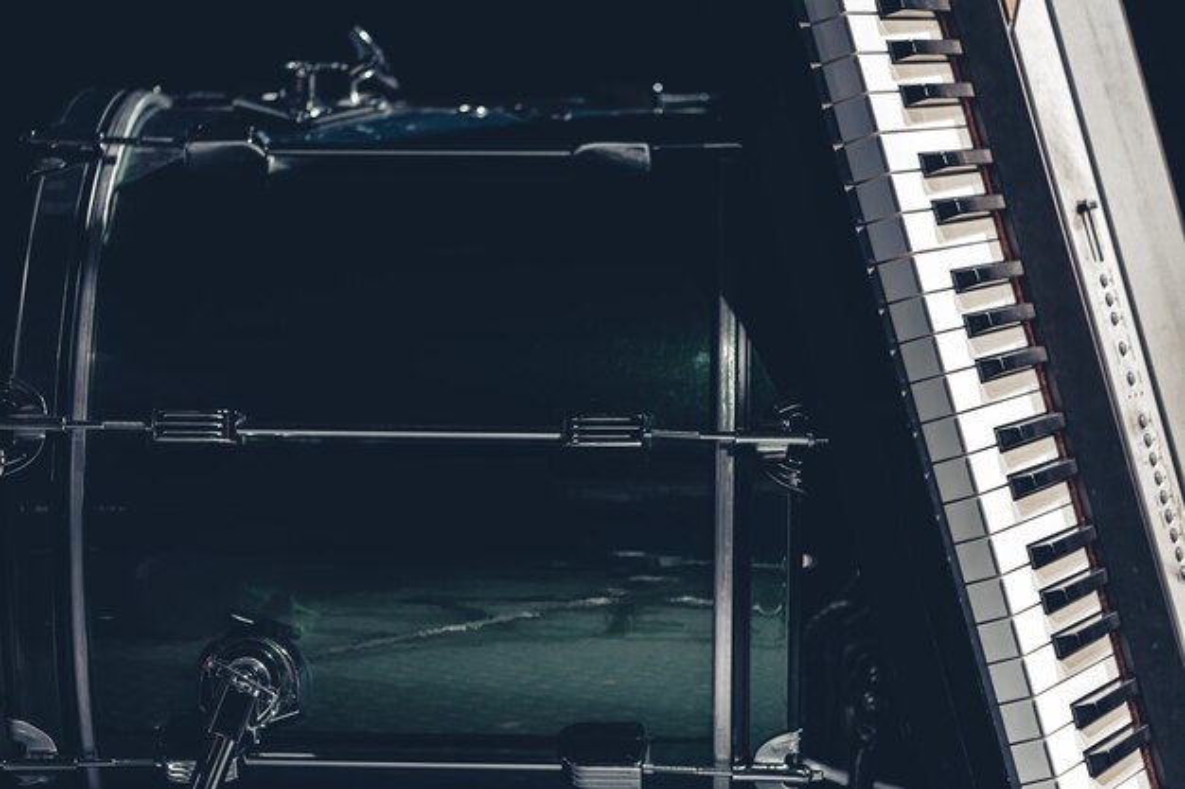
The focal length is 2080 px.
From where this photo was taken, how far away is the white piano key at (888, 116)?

Roughly 2.20 m.

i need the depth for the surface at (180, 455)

Roughly 2.56 m.

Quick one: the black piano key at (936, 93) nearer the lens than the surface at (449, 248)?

Yes.

